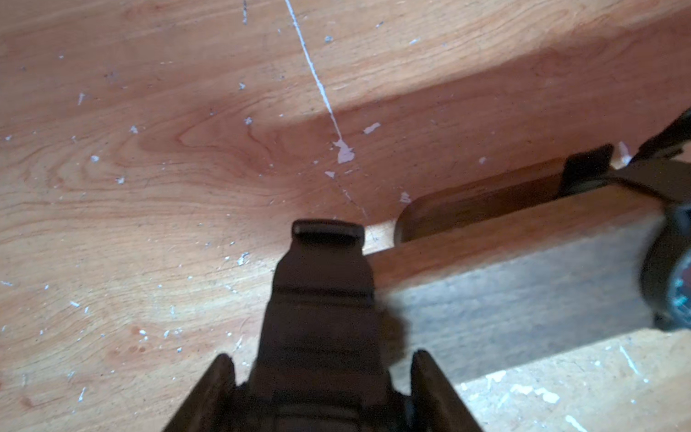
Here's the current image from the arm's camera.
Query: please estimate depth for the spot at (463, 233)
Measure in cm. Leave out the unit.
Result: 11.2
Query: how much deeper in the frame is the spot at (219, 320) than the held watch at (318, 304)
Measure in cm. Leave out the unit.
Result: 9.9
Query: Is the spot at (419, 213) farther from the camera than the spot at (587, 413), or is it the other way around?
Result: spot at (587, 413)
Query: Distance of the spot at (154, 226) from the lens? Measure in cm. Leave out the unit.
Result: 17.1
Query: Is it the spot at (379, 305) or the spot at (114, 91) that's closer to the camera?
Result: spot at (379, 305)
